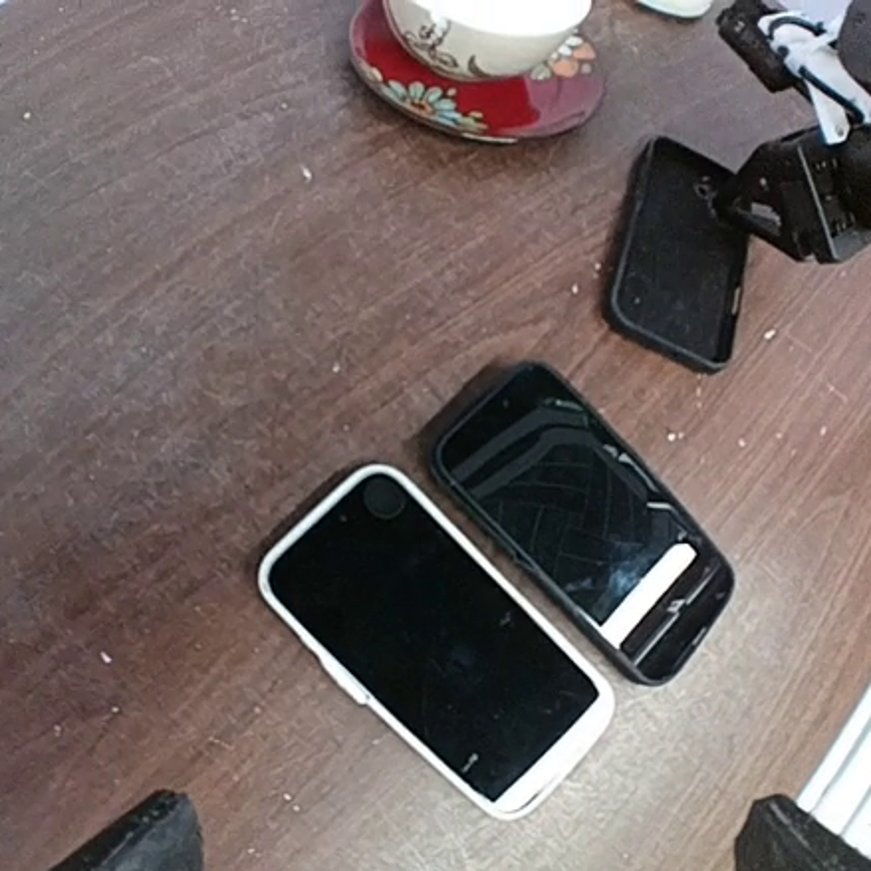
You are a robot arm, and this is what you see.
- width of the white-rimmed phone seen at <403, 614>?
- 8 centimetres.
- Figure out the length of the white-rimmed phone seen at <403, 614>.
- 15 centimetres.
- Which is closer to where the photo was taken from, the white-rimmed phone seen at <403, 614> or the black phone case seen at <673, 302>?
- The white-rimmed phone.
